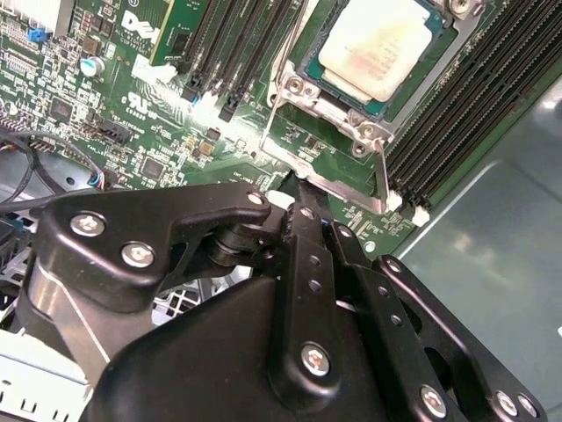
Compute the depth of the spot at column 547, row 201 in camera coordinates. About 15.2 centimetres from the camera.
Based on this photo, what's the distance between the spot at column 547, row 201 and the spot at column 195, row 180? Roughly 18.2 centimetres.
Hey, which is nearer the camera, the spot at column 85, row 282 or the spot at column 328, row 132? That would be the spot at column 85, row 282.
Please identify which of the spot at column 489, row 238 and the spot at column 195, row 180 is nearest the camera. The nearer one is the spot at column 489, row 238.
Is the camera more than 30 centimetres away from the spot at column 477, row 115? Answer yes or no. No.
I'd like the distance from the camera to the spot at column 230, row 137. Roughly 20.0 centimetres from the viewpoint.
